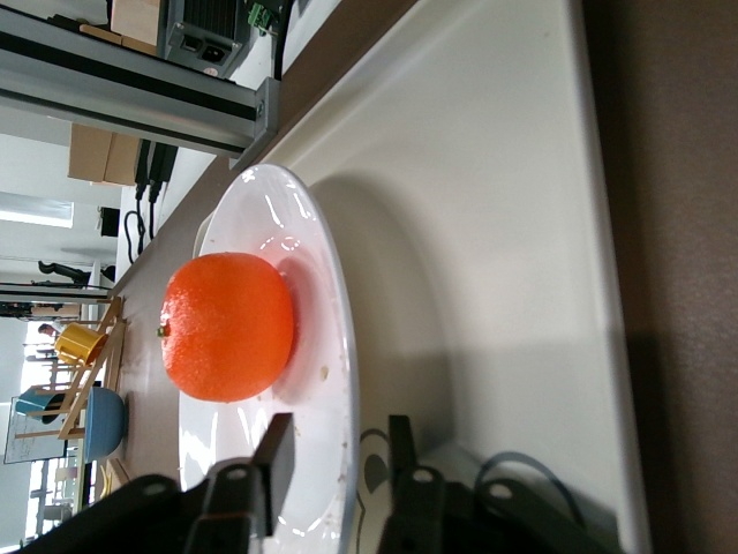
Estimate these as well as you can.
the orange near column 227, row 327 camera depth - 0.195m
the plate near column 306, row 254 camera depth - 0.213m
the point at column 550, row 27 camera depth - 0.128m
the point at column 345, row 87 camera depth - 0.211m
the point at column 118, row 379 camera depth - 0.910m
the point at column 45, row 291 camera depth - 1.146m
